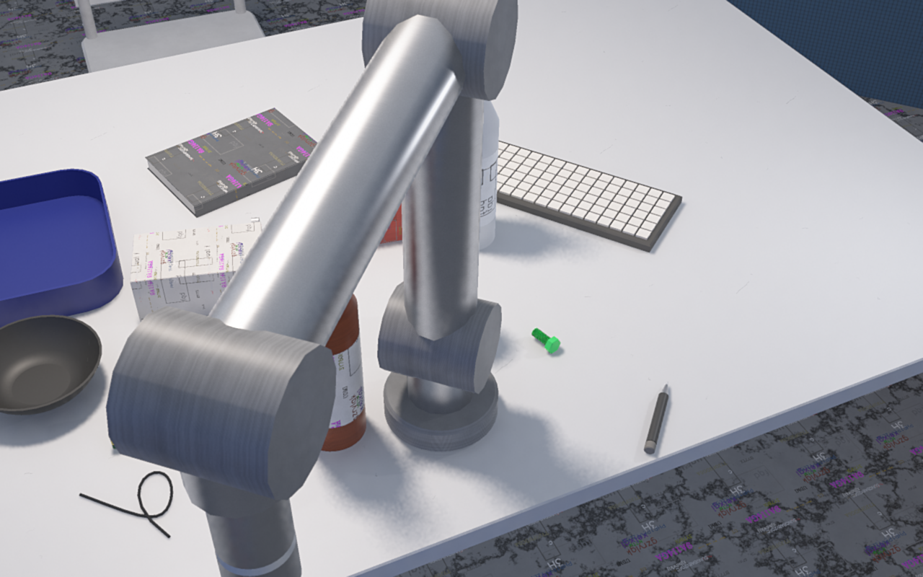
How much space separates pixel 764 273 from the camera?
56.65 inches

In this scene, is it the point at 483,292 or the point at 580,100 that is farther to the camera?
the point at 580,100

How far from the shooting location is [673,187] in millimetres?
1583

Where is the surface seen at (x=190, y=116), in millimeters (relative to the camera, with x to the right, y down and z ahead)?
(-433, -274, 1713)

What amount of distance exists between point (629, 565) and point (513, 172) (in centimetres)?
91.5

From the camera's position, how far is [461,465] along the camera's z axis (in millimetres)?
1190

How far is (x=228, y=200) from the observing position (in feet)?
5.039

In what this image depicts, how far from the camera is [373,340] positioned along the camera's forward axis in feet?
4.383

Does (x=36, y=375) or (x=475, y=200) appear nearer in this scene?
(x=475, y=200)

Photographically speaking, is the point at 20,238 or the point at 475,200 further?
the point at 20,238

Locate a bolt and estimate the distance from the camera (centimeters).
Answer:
(546,340), 132.0 centimeters

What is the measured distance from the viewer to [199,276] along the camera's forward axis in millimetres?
1323

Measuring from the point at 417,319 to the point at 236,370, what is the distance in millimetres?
483

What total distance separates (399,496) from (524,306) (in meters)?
0.337

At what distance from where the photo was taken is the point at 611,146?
5.448 feet

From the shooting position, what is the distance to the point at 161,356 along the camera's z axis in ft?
2.139

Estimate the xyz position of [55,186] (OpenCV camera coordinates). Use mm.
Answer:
(-578, -145, 1529)

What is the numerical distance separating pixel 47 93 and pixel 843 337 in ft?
4.217
